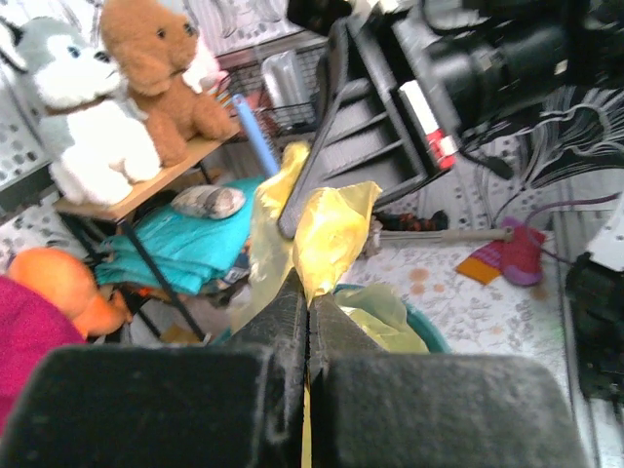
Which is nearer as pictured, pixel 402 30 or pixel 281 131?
pixel 402 30

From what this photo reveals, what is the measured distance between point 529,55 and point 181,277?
505 millimetres

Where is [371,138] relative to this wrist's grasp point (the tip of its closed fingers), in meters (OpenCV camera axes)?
(0.031, -0.064, 0.034)

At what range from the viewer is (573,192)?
2.457ft

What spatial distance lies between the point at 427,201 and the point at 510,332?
0.378m

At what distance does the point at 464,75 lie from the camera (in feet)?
0.634

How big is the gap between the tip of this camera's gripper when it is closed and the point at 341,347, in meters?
0.071

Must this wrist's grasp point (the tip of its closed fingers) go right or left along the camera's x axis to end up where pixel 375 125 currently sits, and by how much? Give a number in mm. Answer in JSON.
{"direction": "right", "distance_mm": 33}

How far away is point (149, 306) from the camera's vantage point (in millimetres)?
784

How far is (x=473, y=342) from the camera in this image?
61.7 cm

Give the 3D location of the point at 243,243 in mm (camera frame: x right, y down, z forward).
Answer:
(-109, 4, 602)

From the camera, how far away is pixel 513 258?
715mm

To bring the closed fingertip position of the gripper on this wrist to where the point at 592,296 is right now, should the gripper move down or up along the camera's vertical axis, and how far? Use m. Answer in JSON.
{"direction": "down", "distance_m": 0.058}

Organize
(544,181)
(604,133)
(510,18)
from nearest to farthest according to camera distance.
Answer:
(510,18)
(604,133)
(544,181)

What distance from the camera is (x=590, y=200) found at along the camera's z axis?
2.447 feet

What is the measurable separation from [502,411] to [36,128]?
777 millimetres

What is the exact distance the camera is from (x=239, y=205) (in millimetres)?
615

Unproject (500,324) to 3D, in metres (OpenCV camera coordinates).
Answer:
(0.313, 0.139, 0.626)

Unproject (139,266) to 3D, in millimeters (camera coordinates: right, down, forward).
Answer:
(-272, 41, 597)

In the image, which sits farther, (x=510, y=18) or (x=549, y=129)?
(x=549, y=129)

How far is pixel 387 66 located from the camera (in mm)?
190

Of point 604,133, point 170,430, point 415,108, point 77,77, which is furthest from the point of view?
point 604,133

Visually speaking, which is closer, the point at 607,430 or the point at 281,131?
the point at 607,430

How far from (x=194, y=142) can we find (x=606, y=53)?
21.26 inches

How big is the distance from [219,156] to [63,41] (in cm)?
53.1

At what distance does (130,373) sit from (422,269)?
2.553 feet

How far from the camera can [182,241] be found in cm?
59.7
